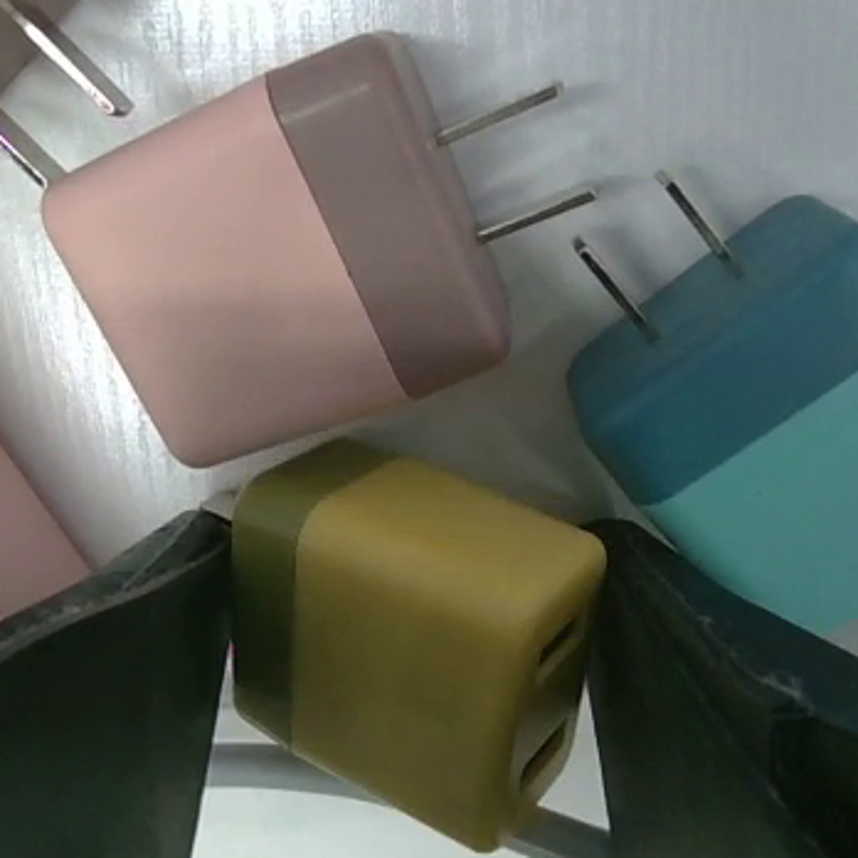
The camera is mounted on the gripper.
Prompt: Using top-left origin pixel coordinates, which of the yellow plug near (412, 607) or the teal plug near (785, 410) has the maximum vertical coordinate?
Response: the yellow plug

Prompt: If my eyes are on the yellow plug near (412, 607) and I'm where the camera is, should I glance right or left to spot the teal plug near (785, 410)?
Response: right

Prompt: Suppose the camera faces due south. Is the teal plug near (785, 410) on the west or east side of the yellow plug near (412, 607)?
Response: west

